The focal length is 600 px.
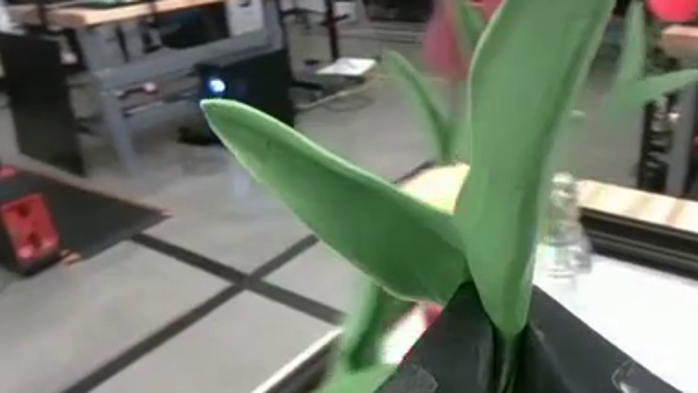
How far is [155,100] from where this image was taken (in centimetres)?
360.2

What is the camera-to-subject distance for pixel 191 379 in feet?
6.081

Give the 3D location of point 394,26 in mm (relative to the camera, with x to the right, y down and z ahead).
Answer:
(454, -1632, 5768)

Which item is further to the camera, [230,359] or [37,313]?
[37,313]

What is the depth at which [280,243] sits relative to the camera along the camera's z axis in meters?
2.556

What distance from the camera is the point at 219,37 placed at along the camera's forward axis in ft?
12.428

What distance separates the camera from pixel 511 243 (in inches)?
3.51

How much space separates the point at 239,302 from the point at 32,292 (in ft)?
2.720

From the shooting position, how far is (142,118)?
3502 millimetres

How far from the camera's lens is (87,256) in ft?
8.641

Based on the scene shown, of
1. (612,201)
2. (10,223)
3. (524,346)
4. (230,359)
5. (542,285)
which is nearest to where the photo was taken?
(524,346)

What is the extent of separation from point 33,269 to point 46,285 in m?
0.124

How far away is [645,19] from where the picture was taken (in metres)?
0.374

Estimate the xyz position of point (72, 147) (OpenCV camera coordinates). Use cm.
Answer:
(-147.1, -26.0, 350.6)

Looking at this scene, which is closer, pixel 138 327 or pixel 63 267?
pixel 138 327

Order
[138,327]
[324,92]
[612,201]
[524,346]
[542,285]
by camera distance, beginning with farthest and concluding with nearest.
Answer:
[324,92] > [138,327] > [612,201] > [542,285] > [524,346]

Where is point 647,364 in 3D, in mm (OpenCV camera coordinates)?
(259, 147, 479)

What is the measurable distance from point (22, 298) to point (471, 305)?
2.629 m

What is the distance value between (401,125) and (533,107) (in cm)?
362.5

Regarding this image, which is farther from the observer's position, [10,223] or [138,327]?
[10,223]

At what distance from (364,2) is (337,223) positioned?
5.978 meters

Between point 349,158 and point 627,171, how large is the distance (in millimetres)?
1454

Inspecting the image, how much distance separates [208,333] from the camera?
2050mm
